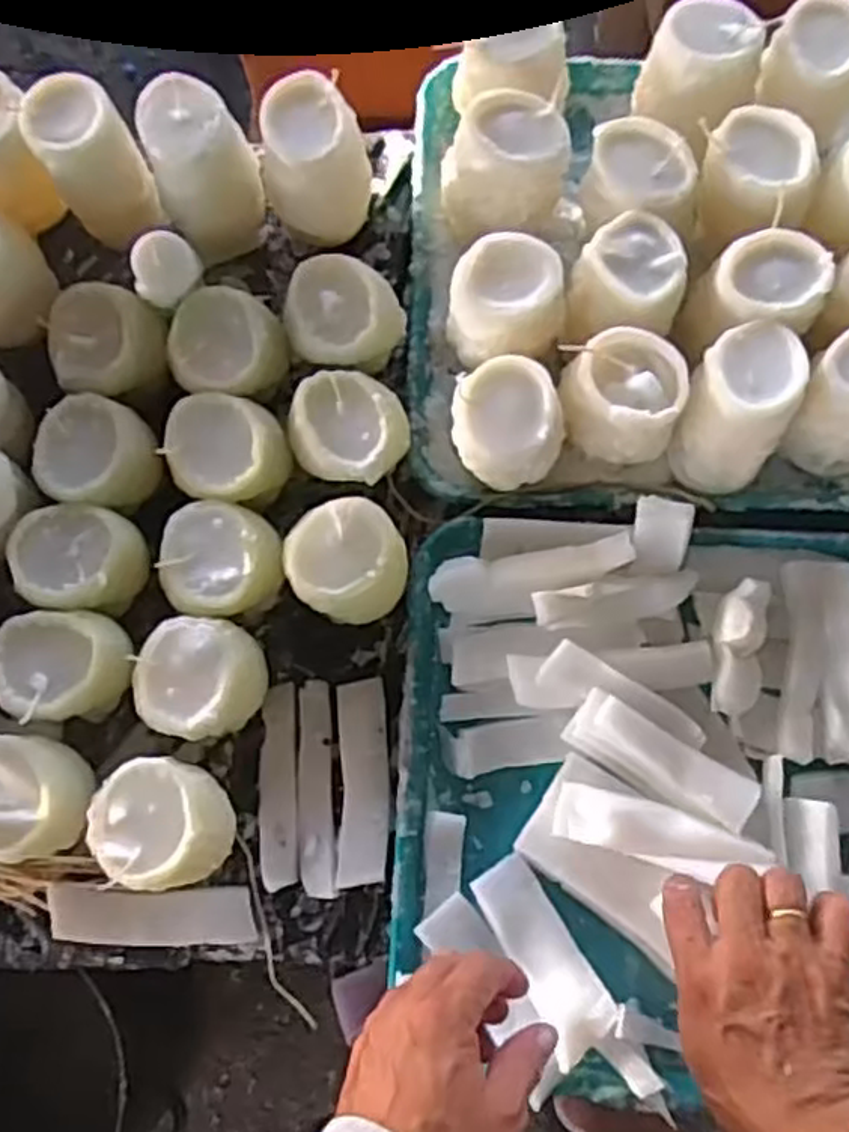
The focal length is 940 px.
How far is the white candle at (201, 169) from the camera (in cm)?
65.1
